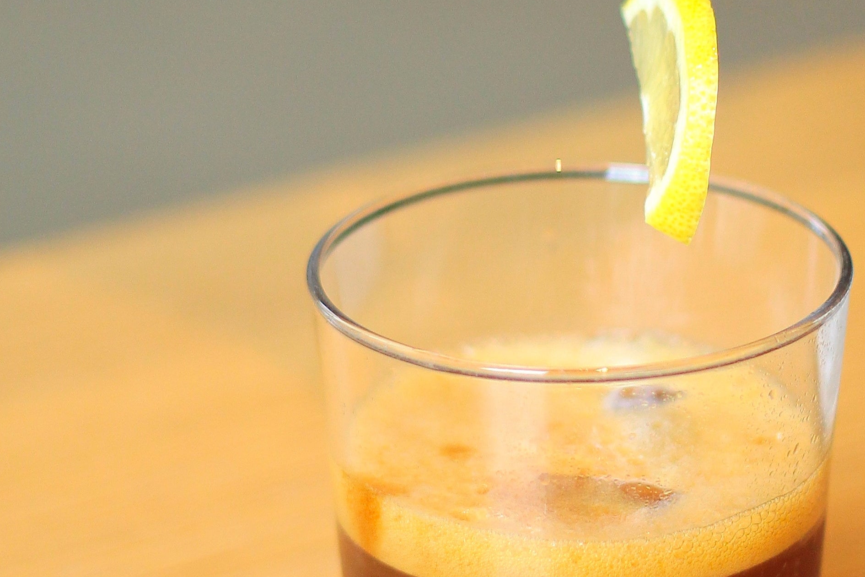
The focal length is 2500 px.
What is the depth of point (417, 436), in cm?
40.3
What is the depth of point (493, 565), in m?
0.386
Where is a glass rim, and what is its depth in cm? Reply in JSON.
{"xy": [599, 371], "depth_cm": 36.9}
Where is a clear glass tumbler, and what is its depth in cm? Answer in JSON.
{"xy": [579, 504], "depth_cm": 38.4}
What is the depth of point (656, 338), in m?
0.459
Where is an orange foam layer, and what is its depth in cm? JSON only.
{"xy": [579, 476], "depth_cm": 38.5}
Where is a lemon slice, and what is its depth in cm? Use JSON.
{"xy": [675, 96], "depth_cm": 40.4}
